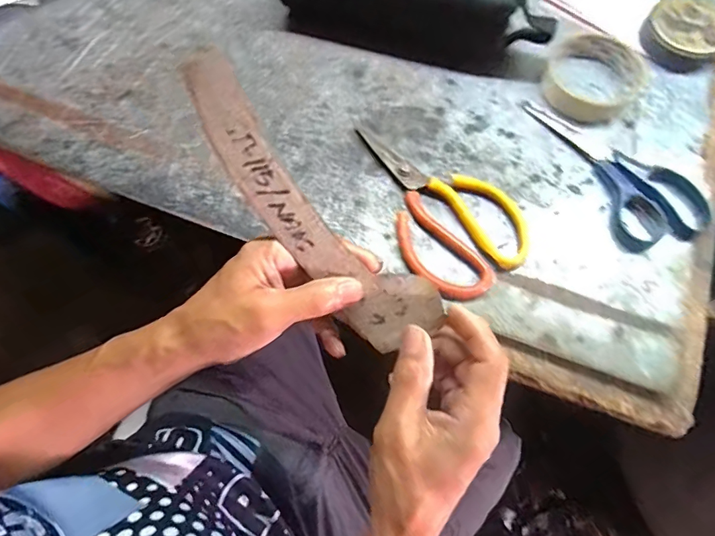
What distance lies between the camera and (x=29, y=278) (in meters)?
1.382

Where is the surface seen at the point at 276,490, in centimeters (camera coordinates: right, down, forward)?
(-8.8, 24.1, 48.4)

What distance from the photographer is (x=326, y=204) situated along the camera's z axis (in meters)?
0.384

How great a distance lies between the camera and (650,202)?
1.211 feet

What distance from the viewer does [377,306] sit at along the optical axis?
0.289 metres

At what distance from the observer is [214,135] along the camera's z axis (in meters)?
0.256

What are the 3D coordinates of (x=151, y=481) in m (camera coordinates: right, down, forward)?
(-0.158, 0.164, 0.343)

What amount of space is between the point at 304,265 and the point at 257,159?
0.071 m

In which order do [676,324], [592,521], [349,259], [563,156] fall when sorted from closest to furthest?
[349,259] → [676,324] → [563,156] → [592,521]

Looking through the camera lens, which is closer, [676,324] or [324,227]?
[324,227]

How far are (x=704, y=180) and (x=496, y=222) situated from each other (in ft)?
0.607

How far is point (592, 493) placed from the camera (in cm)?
106.1

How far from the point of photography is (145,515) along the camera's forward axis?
30.7cm

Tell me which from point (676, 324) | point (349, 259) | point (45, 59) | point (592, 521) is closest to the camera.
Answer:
point (349, 259)

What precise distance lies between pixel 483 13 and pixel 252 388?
1.512 feet

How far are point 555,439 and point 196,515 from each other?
0.997m

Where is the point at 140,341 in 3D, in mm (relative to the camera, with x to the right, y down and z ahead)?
(-138, 47, 285)

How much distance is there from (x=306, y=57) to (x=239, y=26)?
0.275 ft

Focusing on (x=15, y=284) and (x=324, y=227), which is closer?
(x=324, y=227)

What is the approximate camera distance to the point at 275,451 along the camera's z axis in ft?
1.566

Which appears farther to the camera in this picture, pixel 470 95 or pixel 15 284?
pixel 15 284

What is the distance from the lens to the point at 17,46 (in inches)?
17.39

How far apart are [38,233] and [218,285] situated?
1445mm
